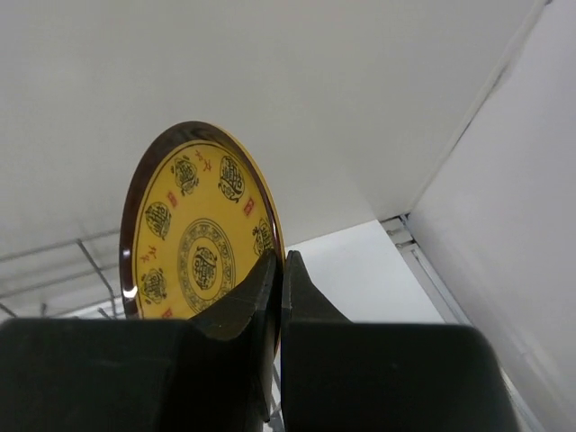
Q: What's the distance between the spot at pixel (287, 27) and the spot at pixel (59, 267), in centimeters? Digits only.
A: 35.2
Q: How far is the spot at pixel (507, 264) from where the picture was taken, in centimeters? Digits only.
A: 50.9
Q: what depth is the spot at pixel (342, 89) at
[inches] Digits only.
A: 14.2
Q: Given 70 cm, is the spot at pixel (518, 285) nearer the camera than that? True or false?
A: True.
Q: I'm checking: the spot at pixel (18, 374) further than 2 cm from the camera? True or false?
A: True.
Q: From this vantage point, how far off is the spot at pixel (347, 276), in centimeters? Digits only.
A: 57.0
